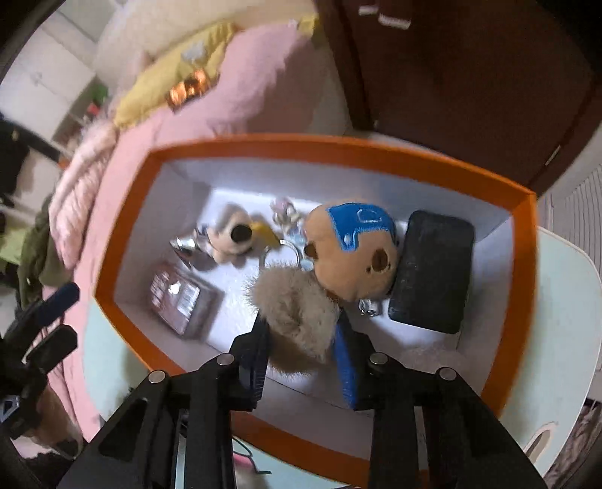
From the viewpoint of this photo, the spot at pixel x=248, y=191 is 18.2 cm away.
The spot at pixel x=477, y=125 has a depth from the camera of 46.5 cm.
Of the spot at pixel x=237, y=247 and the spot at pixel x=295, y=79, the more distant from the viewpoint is the spot at pixel x=295, y=79.
